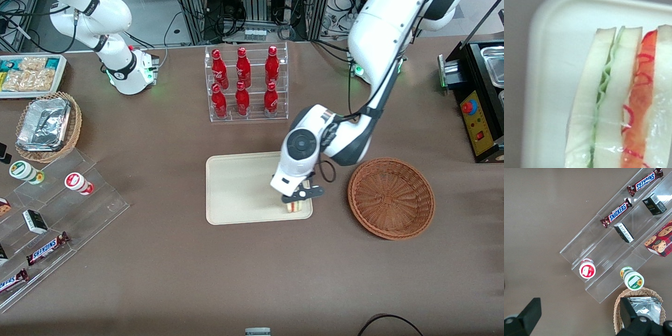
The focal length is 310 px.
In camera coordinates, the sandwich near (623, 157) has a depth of 14 cm.
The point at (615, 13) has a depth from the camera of 23 cm.
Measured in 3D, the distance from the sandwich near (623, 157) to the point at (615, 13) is 13 cm.
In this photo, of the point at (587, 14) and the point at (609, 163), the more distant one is the point at (587, 14).
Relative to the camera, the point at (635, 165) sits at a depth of 14 cm.
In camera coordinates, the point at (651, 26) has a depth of 23 cm.
